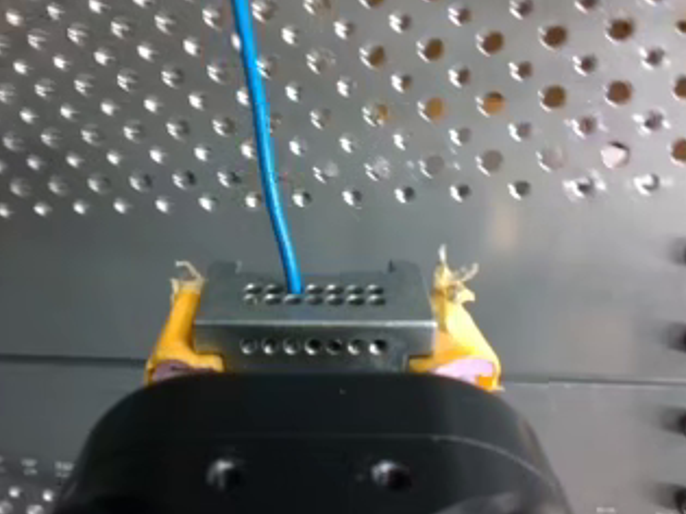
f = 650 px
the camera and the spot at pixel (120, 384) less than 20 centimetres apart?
no
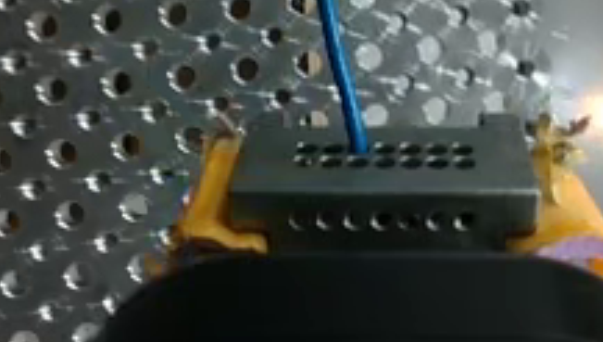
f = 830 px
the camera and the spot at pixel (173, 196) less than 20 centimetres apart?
no
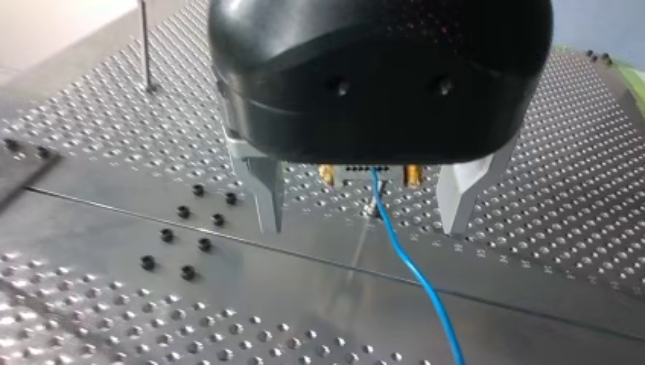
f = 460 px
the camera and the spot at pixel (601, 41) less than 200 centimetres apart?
yes
